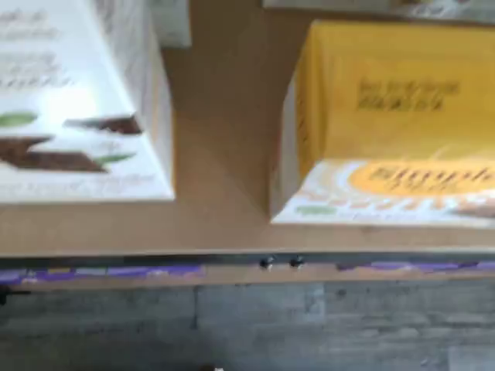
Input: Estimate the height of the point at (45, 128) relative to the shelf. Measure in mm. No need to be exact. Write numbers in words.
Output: one hundred twenty-two millimetres
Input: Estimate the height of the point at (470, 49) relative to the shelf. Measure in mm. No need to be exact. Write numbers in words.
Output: one hundred thirty-eight millimetres
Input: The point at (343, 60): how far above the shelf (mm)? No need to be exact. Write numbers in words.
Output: one hundred thirty-seven millimetres
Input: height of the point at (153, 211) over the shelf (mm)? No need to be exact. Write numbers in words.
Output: zero millimetres
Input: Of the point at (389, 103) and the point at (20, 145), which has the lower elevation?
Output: the point at (20, 145)
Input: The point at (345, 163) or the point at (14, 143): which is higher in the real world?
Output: the point at (345, 163)
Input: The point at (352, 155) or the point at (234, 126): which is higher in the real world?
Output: the point at (352, 155)
